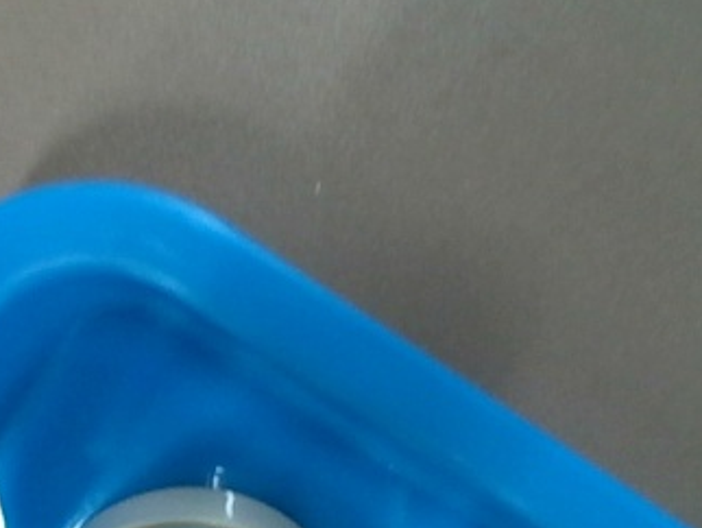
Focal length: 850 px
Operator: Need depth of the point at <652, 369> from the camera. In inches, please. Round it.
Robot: 7 in
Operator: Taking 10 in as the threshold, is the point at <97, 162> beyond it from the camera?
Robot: no
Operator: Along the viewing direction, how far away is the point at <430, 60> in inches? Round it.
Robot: 6 in
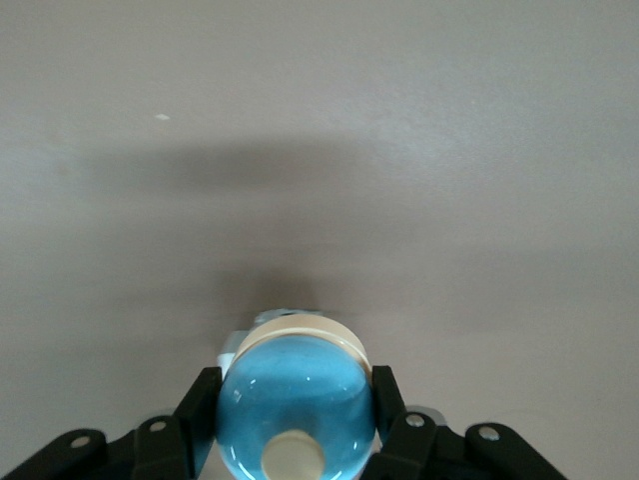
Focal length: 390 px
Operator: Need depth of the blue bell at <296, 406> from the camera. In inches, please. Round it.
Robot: 5 in
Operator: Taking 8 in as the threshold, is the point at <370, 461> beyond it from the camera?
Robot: no
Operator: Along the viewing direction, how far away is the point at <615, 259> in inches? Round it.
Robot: 11 in
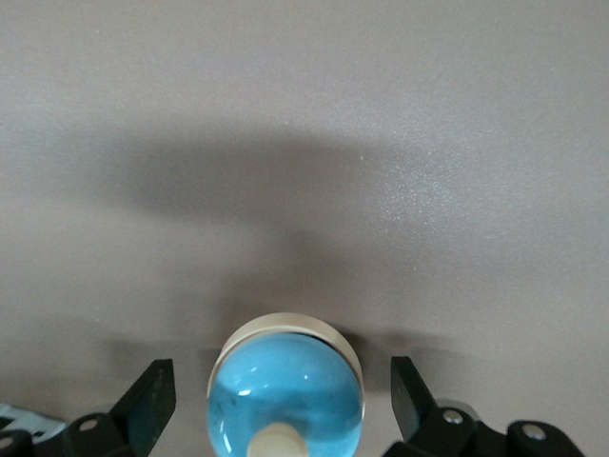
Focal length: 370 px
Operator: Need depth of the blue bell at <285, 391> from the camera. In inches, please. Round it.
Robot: 5 in
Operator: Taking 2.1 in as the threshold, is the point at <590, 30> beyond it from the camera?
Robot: yes
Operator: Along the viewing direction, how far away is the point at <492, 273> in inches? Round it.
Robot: 6 in
